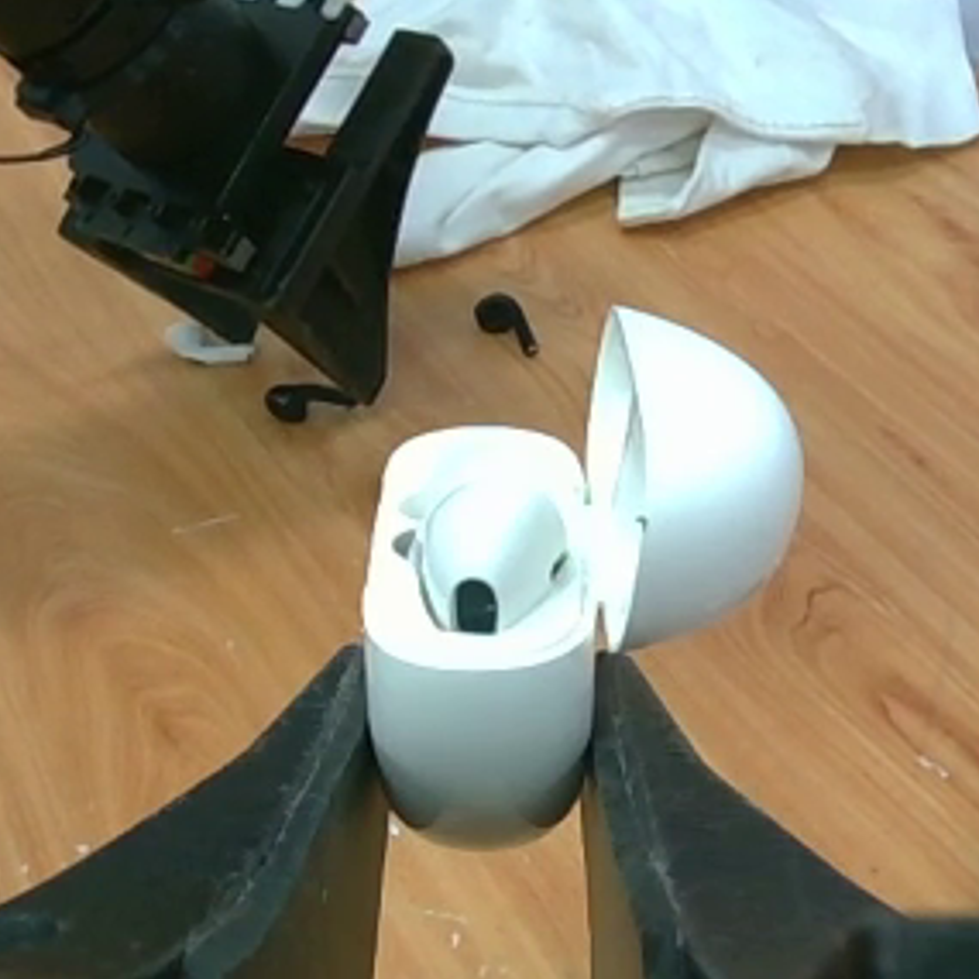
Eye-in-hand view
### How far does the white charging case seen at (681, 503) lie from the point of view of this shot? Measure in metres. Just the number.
0.109

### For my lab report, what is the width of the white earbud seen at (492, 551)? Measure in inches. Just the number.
0.5

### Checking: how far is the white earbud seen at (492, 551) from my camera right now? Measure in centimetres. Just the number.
11.4

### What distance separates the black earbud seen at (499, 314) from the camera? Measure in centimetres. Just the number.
51.7

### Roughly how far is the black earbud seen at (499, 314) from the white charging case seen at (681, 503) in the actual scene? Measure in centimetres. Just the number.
41.6

